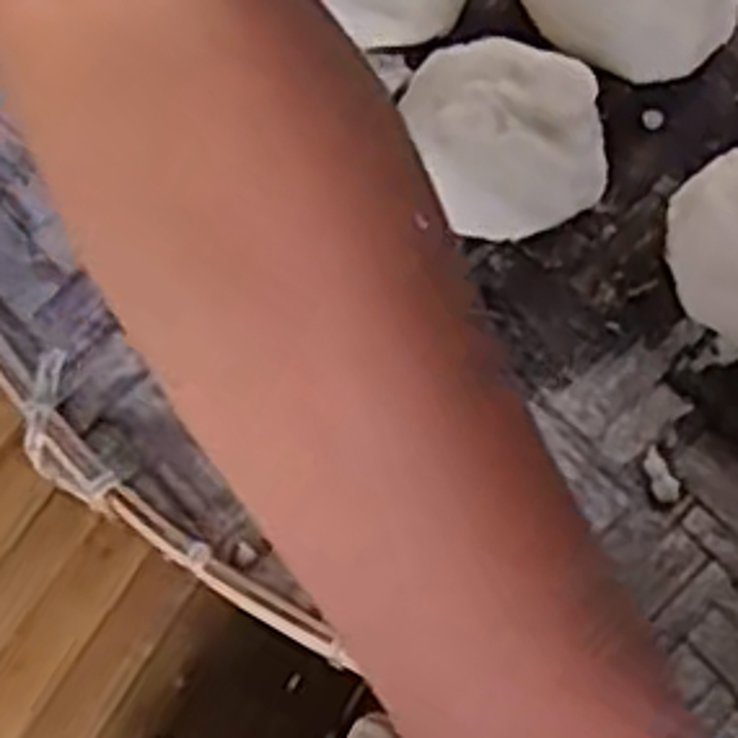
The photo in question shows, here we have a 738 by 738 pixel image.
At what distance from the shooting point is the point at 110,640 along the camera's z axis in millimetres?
765

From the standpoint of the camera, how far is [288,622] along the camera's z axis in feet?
1.695

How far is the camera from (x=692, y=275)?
1.740 feet

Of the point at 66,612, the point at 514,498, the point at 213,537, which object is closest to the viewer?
the point at 514,498

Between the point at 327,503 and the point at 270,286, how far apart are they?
0.169ft

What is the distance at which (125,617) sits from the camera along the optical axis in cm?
76.8

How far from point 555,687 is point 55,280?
0.997 ft

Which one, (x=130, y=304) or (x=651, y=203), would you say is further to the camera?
(x=651, y=203)

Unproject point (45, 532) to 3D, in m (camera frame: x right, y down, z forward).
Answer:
(-0.167, 0.084, 0.777)

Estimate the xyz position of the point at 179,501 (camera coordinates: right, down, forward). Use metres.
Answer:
(-0.067, 0.047, 0.531)

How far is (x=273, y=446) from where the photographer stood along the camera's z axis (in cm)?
34.4

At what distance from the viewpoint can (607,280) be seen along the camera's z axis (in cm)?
55.0

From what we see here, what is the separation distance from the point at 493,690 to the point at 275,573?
0.202 m

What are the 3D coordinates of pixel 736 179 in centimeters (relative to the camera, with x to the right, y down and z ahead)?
(13.5, -6.9, 52.9)

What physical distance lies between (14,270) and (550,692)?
31.5 centimetres

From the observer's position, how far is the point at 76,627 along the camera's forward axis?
766 mm

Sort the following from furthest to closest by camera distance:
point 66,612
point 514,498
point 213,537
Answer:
1. point 66,612
2. point 213,537
3. point 514,498

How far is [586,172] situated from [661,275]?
49mm

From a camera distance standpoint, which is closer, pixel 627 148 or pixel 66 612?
pixel 627 148

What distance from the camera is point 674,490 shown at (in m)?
0.526

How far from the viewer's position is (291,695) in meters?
0.755

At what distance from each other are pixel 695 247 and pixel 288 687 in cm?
34.5

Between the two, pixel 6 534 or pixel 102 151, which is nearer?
pixel 102 151
